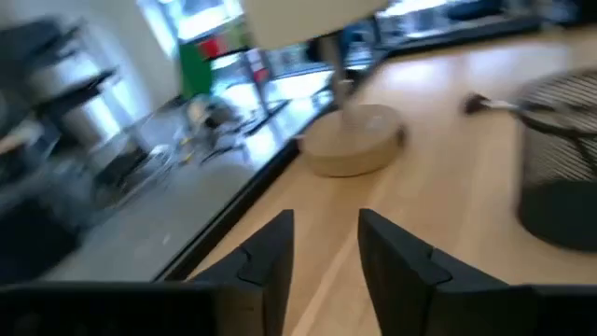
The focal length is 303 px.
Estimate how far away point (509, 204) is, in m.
0.259
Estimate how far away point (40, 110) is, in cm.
263.1
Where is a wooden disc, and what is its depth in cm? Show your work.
Pixel: (354, 150)
Opposite edges: (303, 156), (405, 126)
Span in pixels = √((405 - 303)² + (156 - 126)²) = 106 px
Actual span ≈ 13.4 cm
Depth = focal length × actual span / span in pixels = 303 × 13.4 / 106 = 38.3 cm
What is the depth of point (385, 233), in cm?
9.2
